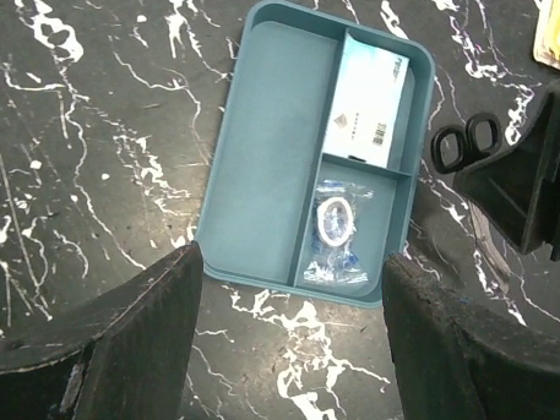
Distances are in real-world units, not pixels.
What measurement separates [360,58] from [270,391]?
27.2cm

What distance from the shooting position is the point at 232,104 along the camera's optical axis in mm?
367

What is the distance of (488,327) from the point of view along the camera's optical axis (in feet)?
0.28

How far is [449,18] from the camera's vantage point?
418 millimetres

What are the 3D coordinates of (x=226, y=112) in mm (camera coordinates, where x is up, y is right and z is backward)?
(73, -40, -357)

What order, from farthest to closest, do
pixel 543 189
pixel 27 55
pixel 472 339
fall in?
pixel 27 55 > pixel 543 189 > pixel 472 339

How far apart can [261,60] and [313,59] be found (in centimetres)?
4.3

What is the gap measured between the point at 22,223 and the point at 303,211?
20.5 cm

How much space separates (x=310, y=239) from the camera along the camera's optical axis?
0.38 meters

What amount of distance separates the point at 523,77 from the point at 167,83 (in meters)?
0.32

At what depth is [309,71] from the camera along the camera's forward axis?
1.281ft

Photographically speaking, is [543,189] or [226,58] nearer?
[543,189]

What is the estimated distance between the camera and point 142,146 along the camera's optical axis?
1.197 feet

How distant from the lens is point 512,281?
0.41 metres

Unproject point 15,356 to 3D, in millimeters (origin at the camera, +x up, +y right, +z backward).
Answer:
(-21, -37, -69)

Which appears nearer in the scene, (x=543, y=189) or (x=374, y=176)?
(x=543, y=189)

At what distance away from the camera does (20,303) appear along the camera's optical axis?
1.125 ft

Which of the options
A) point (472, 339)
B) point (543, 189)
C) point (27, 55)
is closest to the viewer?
point (472, 339)

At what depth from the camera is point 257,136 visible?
0.38 m

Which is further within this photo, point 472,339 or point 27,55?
point 27,55

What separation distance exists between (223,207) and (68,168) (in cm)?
11.7

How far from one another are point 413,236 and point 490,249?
0.07m

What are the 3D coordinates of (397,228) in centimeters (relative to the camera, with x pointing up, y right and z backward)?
(-1.5, 9.4, -38.1)
